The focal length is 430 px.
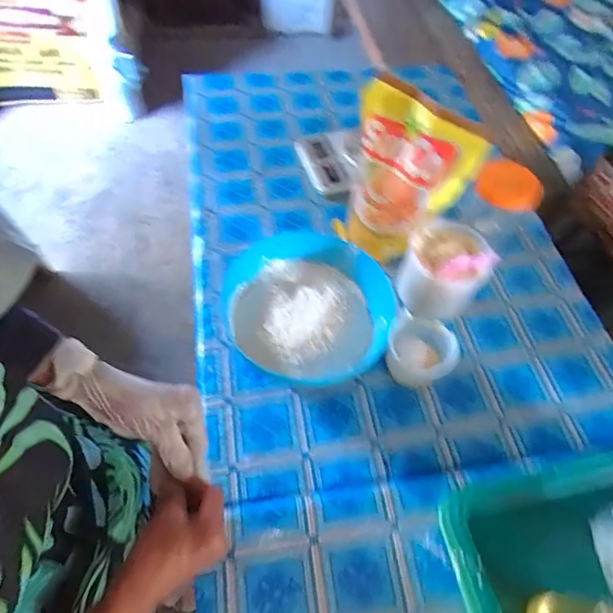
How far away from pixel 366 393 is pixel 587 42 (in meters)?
1.677

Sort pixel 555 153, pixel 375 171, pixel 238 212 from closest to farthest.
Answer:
1. pixel 375 171
2. pixel 238 212
3. pixel 555 153

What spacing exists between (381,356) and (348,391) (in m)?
0.074

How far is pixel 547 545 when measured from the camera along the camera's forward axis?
0.478 metres

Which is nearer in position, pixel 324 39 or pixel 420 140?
pixel 420 140

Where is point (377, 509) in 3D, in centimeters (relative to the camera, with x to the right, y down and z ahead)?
(8.7, 25.0, 53.2)

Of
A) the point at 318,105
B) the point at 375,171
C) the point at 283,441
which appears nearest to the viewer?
the point at 283,441

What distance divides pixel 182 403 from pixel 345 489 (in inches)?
9.90

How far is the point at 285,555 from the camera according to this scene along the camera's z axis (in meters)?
0.510

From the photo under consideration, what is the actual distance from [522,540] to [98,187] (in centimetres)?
203.9

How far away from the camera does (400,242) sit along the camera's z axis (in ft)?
2.499

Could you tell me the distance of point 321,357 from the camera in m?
0.611

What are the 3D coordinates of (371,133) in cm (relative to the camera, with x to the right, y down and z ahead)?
(10.3, -27.6, 68.9)

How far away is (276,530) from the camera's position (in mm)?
522

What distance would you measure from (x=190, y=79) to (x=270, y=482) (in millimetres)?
916

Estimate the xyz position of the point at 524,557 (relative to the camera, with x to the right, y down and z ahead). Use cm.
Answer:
(23.7, 27.4, 47.0)

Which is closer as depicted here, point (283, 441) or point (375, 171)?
point (283, 441)

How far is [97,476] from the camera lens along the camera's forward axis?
437 mm

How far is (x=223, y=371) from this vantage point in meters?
0.664

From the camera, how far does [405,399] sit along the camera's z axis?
647 millimetres

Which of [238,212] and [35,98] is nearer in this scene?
[238,212]

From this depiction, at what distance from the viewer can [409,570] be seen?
0.498 meters

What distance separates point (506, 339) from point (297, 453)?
1.306 ft
